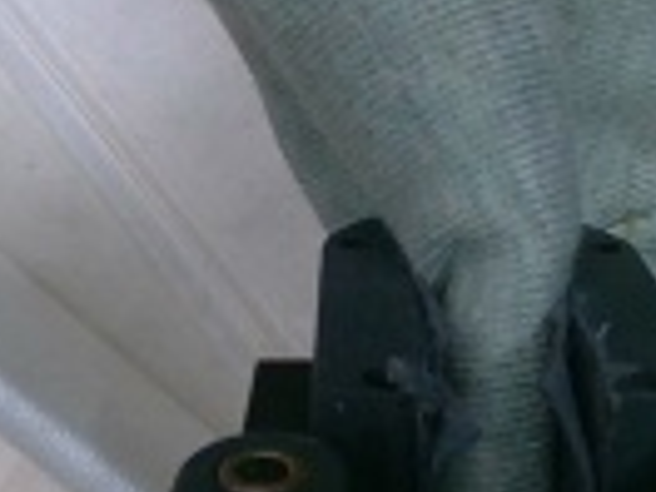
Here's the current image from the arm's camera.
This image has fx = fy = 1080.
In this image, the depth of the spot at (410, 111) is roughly 0.092 meters.
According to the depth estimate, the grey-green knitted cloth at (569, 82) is 0.101 meters from the camera.
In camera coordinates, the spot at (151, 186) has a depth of 0.233 meters.
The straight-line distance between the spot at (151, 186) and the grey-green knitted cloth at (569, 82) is 0.145 meters.
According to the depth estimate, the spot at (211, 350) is 0.225 meters from the camera.
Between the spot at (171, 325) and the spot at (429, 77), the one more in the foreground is the spot at (429, 77).
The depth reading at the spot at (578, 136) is 0.108 meters.
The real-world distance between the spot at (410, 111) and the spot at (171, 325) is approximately 0.143 meters.
